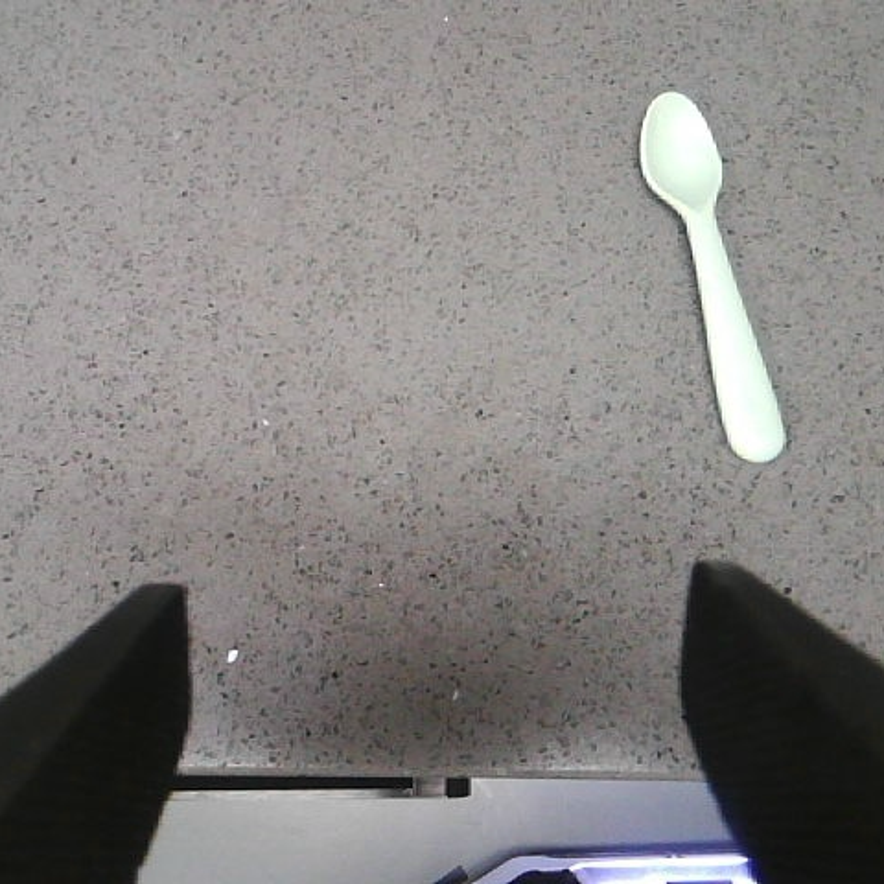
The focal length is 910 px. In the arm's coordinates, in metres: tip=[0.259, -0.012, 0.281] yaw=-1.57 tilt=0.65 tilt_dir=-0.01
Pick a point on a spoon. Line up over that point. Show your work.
Spoon: at (680, 155)
Where the gripper would land: (410, 649)
Gap right in the picture ≈ 0.106 m
Gap up in the picture ≈ 0.196 m
Picture right, in the arm's axes = (cos(yaw), sin(yaw)) = (cos(-1.57), sin(-1.57)) = (0.001, -1.000)
Picture up, in the arm's axes = (-sin(yaw), cos(yaw)) = (1.000, 0.001)
Move = gap right * picture right + gap up * picture up = 0.106 * (0.001, -1.000) + 0.196 * (1.000, 0.001) = (0.196, -0.106) m
Goal = tip + move = (0.259, -0.012) + (0.196, -0.106) = (0.455, -0.118) m
Distance to move = sqrt(0.196^2 + (-0.106)^2) = 0.223 m
Lined up already (within 0.02 m)? 0.223 >= 0.02, so no
